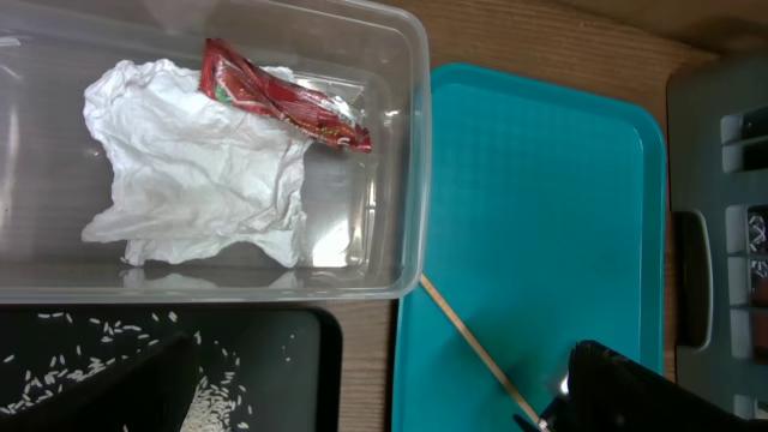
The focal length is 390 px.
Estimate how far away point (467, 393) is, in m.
0.356
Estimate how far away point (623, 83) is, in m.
0.448
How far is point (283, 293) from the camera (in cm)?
25.1
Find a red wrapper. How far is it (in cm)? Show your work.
Pixel: (235, 83)
Edge pixels: (202, 62), (370, 145)
Size in the image = √((370 - 202)² + (145 - 62)²) = 187 px
Actual size ≈ 13.2 cm
Distance from the camera = focal length · actual size / size in the image = 390 · 13.2 / 187 = 27.5 cm
